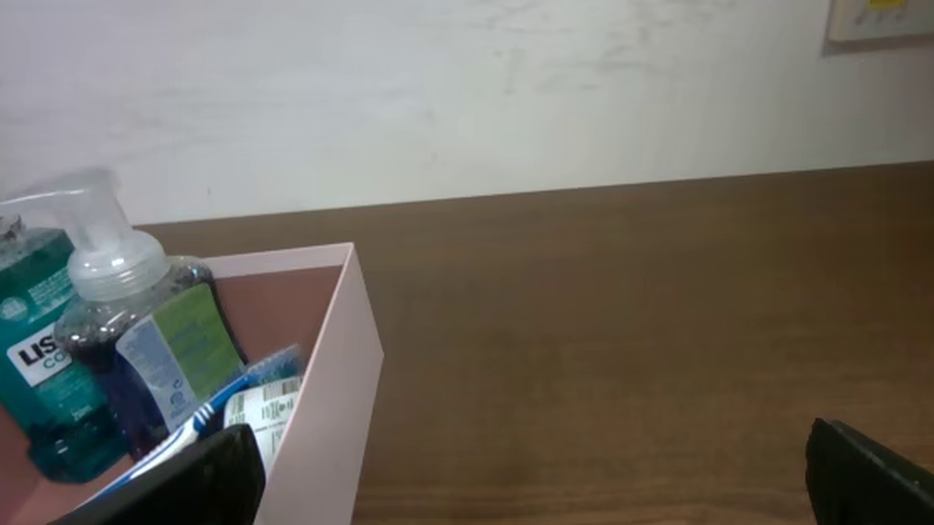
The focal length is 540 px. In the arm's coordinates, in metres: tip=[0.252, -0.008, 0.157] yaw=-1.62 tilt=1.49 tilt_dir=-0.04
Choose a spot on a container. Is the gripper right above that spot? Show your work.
Container: at (319, 417)
Spot straight below the gripper: below the picture
Gap right in the picture ~ -0.101 m
Gap up in the picture ~ 0.113 m
Picture right, in the arm's axes = (cos(yaw), sin(yaw)) = (cos(-1.62), sin(-1.62)) = (-0.049, -0.999)
Picture up, in the arm's axes = (-sin(yaw), cos(yaw)) = (0.999, -0.049)
Move = gap right * picture right + gap up * picture up = -0.101 * (-0.049, -0.999) + 0.113 * (0.999, -0.049) = (0.118, 0.095) m
New position = tip + move = (0.252, -0.008) + (0.118, 0.095) = (0.370, 0.087) m
Distance to move = sqrt(0.118**2 + 0.095**2) = 0.151 m
Lined up (within 0.02 m)? 0.151 >= 0.02, so no
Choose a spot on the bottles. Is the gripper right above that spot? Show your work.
Bottles: at (39, 350)
Spot straight below the gripper: below the picture
Gap right in the picture ~ -0.253 m
Gap up in the picture ~ 0.147 m
Picture right, in the arm's axes = (cos(yaw), sin(yaw)) = (cos(-1.62), sin(-1.62)) = (-0.049, -0.999)
Picture up, in the arm's axes = (-sin(yaw), cos(yaw)) = (0.999, -0.049)
Move = gap right * picture right + gap up * picture up = -0.253 * (-0.049, -0.999) + 0.147 * (0.999, -0.049) = (0.159, 0.246) m
New position = tip + move = (0.252, -0.008) + (0.159, 0.246) = (0.411, 0.238) m
Distance to move = sqrt(0.159**2 + 0.246**2) = 0.293 m
Lined up (within 0.02 m)? 0.293 >= 0.02, so no
